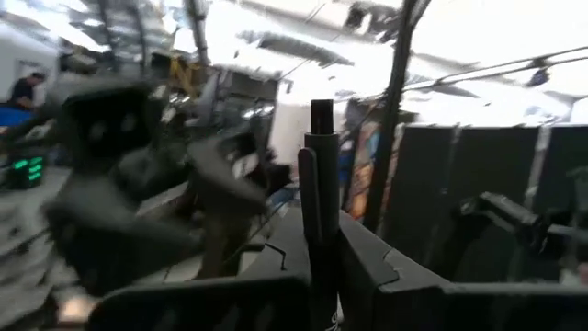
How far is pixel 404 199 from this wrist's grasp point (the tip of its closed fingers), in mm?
3785

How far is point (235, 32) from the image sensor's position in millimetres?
4381

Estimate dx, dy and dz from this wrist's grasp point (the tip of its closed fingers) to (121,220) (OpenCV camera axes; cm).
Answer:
(-9.0, 0.5, 2.6)

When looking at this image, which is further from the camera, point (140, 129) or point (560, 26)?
point (560, 26)

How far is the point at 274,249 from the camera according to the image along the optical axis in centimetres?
7.2

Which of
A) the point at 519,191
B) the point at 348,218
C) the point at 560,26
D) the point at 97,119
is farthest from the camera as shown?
the point at 560,26

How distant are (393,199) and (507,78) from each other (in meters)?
2.41

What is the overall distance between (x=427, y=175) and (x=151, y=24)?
4314 mm

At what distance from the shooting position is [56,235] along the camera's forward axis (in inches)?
5.41

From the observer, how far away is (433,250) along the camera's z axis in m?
3.08

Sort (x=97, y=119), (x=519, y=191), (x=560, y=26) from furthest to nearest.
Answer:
(x=560, y=26), (x=519, y=191), (x=97, y=119)

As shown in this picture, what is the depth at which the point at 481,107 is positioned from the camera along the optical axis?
4.38 meters

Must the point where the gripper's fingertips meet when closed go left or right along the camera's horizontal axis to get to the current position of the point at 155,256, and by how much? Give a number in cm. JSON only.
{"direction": "left", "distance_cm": 7.2}

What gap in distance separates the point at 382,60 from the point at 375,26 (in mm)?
615

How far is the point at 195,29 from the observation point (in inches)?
127.55

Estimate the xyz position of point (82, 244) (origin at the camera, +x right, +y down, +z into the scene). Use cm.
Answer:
(-10.1, 3.6, 13.9)

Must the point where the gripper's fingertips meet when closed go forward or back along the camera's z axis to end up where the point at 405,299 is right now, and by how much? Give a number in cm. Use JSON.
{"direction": "back", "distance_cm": 6.3}

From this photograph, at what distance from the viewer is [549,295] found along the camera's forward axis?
3.4 centimetres

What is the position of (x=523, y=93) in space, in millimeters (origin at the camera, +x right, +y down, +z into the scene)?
(3285, -1088, 4263)

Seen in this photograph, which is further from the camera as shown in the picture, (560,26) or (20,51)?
(20,51)

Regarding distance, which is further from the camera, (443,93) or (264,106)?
(264,106)

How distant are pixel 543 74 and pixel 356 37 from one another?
8.309 ft

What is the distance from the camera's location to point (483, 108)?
4381 millimetres

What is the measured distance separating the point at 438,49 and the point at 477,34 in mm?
471

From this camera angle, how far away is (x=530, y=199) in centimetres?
225.4

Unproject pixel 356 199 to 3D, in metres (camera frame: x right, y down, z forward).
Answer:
(0.935, 0.471, 4.602)

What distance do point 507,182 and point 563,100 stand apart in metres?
2.89
